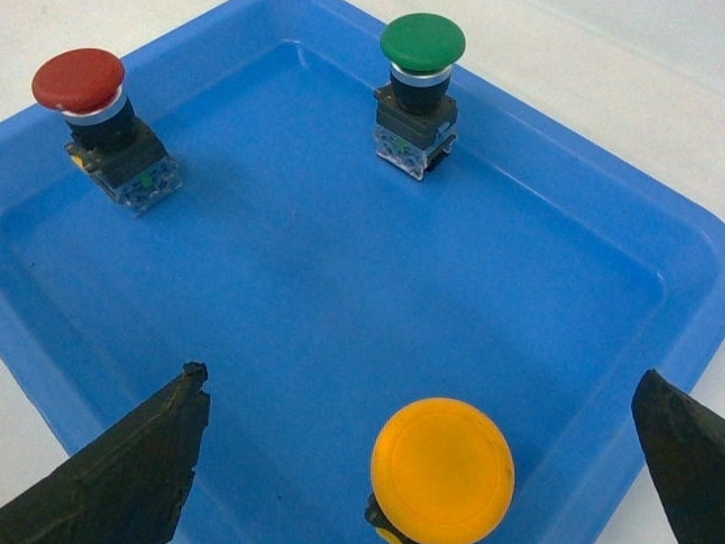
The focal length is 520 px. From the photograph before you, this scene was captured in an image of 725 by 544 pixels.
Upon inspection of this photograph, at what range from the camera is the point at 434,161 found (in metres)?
0.28

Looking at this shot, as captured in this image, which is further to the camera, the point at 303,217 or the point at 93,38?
the point at 93,38

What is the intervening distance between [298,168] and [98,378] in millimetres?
146

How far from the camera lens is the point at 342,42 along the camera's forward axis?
1.064 feet

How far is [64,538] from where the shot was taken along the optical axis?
0.201 ft

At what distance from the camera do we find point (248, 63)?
33.9cm

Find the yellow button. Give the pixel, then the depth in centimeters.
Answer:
(442, 474), 13.6 centimeters

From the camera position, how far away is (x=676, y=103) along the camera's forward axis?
1.048ft

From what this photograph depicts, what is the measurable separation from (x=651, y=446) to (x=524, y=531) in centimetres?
9.8

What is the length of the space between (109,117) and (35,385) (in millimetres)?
115

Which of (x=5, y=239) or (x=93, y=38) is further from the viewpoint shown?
(x=93, y=38)

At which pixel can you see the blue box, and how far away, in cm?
(678,226), 23.3 cm

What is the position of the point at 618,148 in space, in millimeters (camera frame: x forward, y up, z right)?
(297, 72, 148)

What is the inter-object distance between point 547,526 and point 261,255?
0.17 m

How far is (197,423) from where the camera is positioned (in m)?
0.10

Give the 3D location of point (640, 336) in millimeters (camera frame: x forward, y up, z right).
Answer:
(230, -29, 124)

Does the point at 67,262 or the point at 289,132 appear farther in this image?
the point at 289,132

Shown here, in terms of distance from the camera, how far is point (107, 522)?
6.9 centimetres

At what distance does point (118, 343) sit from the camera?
0.771ft

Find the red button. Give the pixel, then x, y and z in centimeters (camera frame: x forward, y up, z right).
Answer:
(79,81), at (22.0, 8.0, -11.9)
